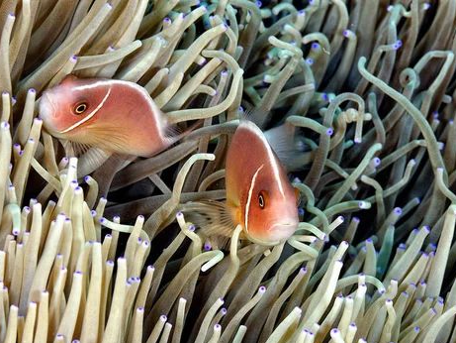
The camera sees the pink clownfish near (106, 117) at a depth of 49.2 centimetres.
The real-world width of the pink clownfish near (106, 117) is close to 3.5 centimetres.
